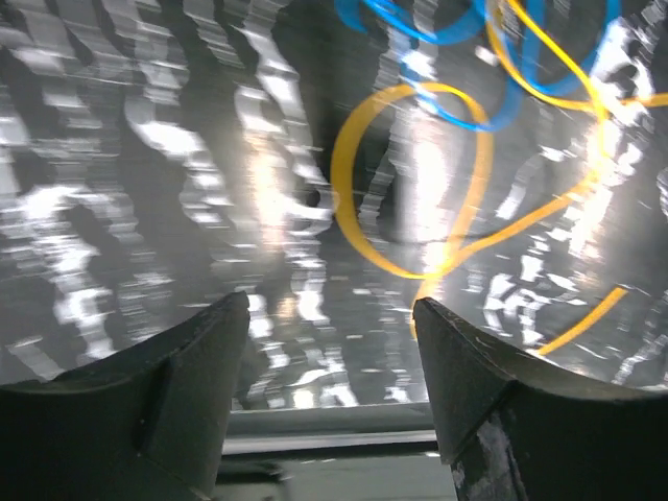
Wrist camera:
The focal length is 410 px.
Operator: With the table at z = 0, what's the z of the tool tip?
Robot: ~7.5 cm
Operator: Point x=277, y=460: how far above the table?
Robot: ~0.0 cm
